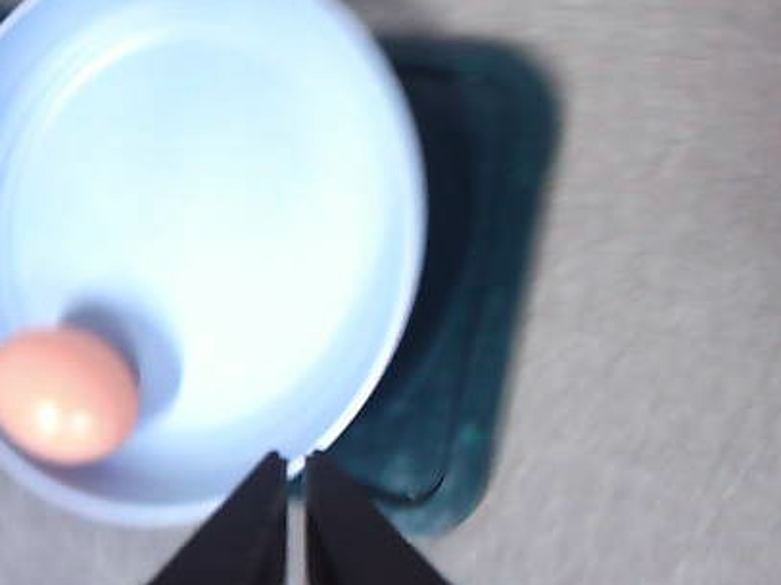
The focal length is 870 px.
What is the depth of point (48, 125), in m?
0.340
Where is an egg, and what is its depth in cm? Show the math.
Position in the image: (60, 386)
Edges: (63, 328), (63, 463)
Size in pixels = 463 - 328 = 135 px
Actual size ≈ 4.6 cm
Distance = focal length × actual size / size in pixels = 870 × 4.6 / 135 = 29.6 cm
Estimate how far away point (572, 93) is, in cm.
27.6
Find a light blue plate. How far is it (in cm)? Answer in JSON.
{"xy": [175, 163], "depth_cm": 32.1}
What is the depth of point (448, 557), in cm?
28.4
